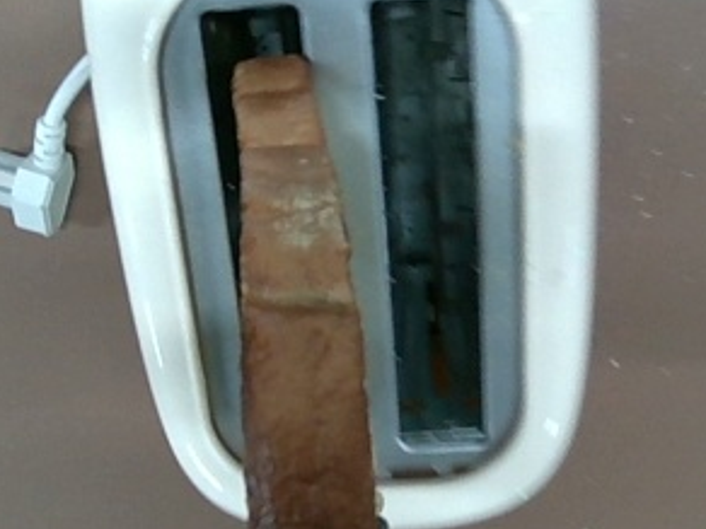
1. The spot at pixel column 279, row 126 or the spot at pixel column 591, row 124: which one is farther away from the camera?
the spot at pixel column 591, row 124
